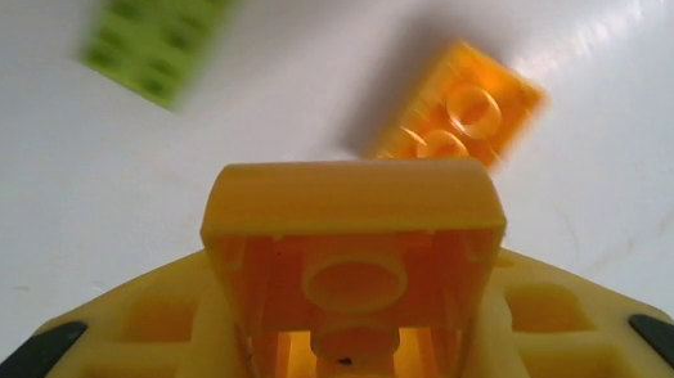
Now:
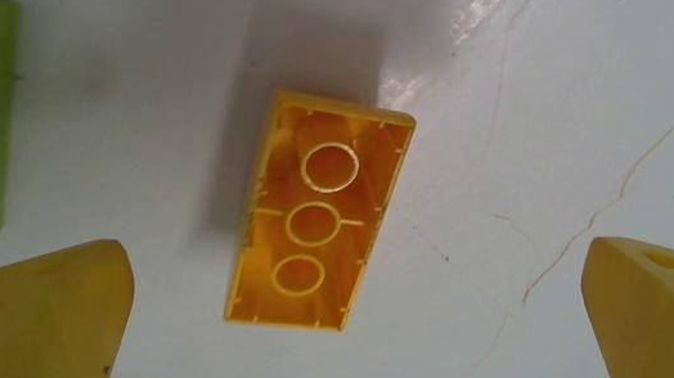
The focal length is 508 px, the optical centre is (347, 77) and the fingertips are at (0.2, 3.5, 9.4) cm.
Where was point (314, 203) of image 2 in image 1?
[454, 134]
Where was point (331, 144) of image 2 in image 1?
[482, 91]
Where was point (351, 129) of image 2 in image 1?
[499, 85]
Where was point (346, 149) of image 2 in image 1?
[491, 99]
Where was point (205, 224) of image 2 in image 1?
[339, 137]
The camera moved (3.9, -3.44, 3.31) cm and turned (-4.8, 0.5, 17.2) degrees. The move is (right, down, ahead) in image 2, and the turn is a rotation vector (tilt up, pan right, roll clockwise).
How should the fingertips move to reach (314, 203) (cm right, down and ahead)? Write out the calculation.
Match in image 1: (454, 134)
Lens distortion: small
Corrected for the turn = (454, 134) rotated by (4.8, -0.5, -17.2) degrees = (455, 58)
Parallax in y = 58 - 203 = -145 px
Pixels from centre = 58 - 77 = -19 px
Depth = (focal length * move down - pixels from centre * move ahead) / parallax = (508 * (-3.44) - (-19) * 3.31) / (-145) = (-1747.52 - (-62.89)) / (-145) = -1684.63 / (-145) = 11.6 cm
Right of the camera = (x - centre x) * depth / focal length = (314 - 347) * 11.6 / 508 = -0.8 cm
Down from the camera = (y - centre y) * depth / focal length = (203 - 77) * 11.6 / 508 = 2.9 cm
From the fingertips = (right, down, depth) - fingertips = (-0.8, 2.9, 11.6) - (0.2, 3.5, 9.4) = (-1.0, -0.6, 2.2) cm
Between the fingers? no
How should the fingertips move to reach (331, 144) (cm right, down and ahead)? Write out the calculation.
Match in image 1: (482, 91)
Lens distortion: small
Corrected for the turn = (482, 91) rotated by (4.8, -0.5, -17.2) degrees = (470, 9)
Parallax in x = 470 - 331 = 139 px
Pixels from centre = 470 - 347 = 123 px
Depth = (focal length * move right - pixels from centre * move ahead) / parallax = (508 * 3.9 - 123 * 3.31) / 139 = (1981.2 - 407.13) / 139 = 1574.07 / 139 = 11.3 cm
Right of the camera = (x - centre x) * depth / focal length = (331 - 347) * 11.3 / 508 = -0.4 cm
Down from the camera = (y - centre y) * depth / focal length = (144 - 77) * 11.3 / 508 = 1.5 cm
From the fingertips = (right, down, depth) - fingertips = (-0.4, 1.5, 11.3) - (0.2, 3.5, 9.4) = (-0.6, -2.0, 1.9) cm
Between the fingers? no
